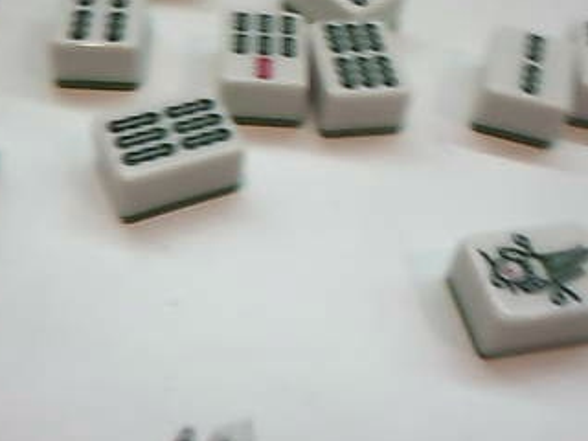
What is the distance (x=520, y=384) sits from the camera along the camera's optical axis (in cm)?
25.6

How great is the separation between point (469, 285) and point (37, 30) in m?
0.20

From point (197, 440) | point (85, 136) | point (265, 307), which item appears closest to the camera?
point (197, 440)

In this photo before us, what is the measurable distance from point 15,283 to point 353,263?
107 mm

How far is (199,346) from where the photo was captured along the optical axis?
0.824ft

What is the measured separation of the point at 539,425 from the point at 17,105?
20.7 centimetres

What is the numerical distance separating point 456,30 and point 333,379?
0.601ft

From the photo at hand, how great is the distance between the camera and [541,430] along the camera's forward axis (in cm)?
24.7

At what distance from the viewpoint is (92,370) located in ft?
0.80

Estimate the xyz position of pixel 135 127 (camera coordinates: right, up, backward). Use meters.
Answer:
(-0.053, 0.031, -0.274)

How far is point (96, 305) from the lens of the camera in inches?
10.07

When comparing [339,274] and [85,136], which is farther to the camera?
[85,136]

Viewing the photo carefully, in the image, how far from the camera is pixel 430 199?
299mm

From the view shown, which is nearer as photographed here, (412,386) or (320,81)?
(412,386)

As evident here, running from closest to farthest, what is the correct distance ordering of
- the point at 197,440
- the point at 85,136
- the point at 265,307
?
1. the point at 197,440
2. the point at 265,307
3. the point at 85,136

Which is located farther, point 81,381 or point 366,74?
point 366,74

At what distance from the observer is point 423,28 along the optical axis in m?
0.36

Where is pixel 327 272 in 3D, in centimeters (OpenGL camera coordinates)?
(1.1, -1.7, -27.3)

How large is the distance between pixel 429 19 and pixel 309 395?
194mm

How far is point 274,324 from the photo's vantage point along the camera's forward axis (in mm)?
259

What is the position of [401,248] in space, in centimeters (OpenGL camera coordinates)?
(3.6, -0.9, -28.3)

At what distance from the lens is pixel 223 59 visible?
301mm

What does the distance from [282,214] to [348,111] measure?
1.87 inches
